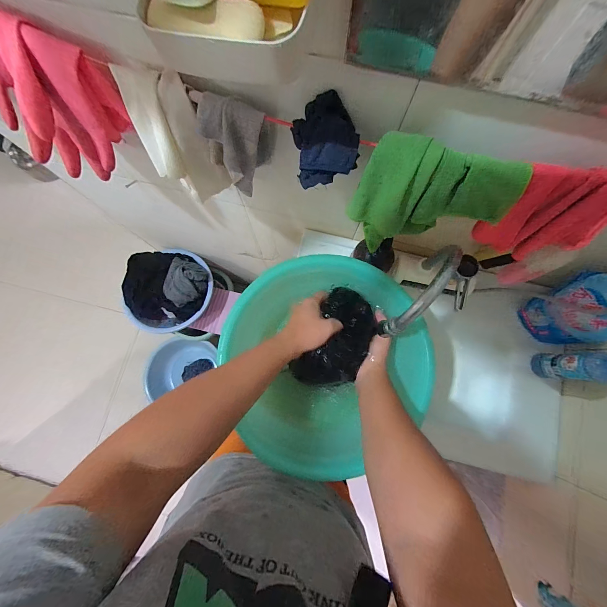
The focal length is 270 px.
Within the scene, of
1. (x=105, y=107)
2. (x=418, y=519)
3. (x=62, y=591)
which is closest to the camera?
(x=62, y=591)

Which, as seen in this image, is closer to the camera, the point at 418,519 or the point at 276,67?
the point at 276,67

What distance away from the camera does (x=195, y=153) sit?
354 mm

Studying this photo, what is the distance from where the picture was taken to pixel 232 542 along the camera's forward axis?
0.260 metres

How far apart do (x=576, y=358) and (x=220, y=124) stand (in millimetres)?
673

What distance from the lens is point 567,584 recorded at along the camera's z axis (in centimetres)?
45.3

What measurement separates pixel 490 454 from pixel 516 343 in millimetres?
237

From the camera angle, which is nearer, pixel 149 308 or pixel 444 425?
pixel 444 425

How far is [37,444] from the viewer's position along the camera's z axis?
1255mm

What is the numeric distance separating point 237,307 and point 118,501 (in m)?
0.277

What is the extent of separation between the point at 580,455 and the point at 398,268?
467 mm

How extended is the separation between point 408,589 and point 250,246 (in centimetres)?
76.2

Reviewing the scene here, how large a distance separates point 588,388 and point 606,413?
5.3cm

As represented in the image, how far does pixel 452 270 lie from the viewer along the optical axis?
34.2 centimetres

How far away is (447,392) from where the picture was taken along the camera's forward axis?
0.650 m

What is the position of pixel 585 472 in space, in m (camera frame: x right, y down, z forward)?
(0.493, 0.296, 0.475)

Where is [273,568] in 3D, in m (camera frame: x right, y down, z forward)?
(-0.027, 0.239, 0.245)

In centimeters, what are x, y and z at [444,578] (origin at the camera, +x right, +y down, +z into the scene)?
(11.9, 23.3, 23.0)

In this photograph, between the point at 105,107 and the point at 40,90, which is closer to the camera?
the point at 40,90

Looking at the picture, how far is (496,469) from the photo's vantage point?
548 mm

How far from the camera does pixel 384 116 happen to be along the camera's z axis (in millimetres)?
300

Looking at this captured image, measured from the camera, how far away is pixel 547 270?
0.420m

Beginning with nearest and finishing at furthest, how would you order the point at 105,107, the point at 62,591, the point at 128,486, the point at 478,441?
the point at 62,591, the point at 128,486, the point at 105,107, the point at 478,441
